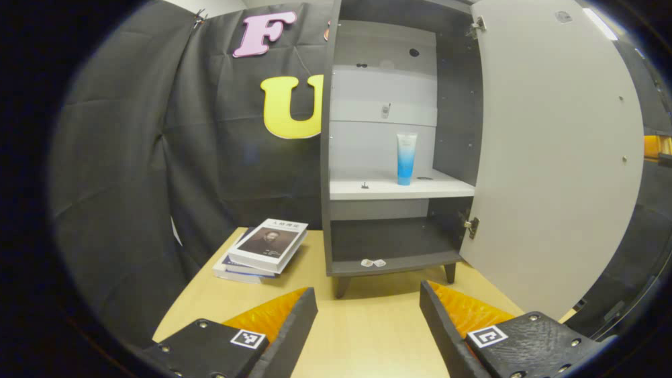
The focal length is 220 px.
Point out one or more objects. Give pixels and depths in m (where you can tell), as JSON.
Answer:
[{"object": "pale grey cabinet door", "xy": [558, 142]}, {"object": "blue-and-white tube", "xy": [406, 158], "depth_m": 0.473}]

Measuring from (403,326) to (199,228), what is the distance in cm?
101.0

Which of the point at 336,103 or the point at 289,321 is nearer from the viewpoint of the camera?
the point at 289,321

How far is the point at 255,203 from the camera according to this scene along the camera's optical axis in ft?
3.210

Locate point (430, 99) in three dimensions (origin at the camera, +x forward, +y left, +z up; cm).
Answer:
(65.7, -33.2, 37.2)

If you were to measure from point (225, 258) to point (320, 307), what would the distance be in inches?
14.48

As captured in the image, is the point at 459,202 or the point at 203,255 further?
the point at 203,255

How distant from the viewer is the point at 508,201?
0.330 m

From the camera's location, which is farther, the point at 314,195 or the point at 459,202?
the point at 314,195

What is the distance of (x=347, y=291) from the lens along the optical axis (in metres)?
0.589

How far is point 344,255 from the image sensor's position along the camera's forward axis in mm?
583

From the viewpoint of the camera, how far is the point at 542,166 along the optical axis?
0.237m

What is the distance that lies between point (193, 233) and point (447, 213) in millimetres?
1155

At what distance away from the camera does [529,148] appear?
261 millimetres

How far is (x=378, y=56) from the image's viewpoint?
2.010 ft

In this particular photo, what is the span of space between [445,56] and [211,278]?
1.170m

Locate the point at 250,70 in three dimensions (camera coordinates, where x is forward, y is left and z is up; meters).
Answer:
(0.825, 0.437, 0.627)

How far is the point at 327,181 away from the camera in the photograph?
424 millimetres
